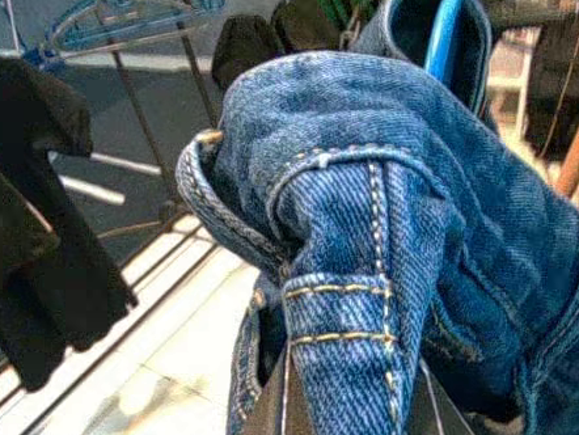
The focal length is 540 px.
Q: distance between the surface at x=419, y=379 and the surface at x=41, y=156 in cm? 83.4 centimetres.
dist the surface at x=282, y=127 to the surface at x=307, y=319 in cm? 3.8 centimetres.
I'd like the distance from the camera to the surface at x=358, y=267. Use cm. 7.6 centimetres.
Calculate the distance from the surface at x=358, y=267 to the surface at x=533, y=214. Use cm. 7.5 centimetres.
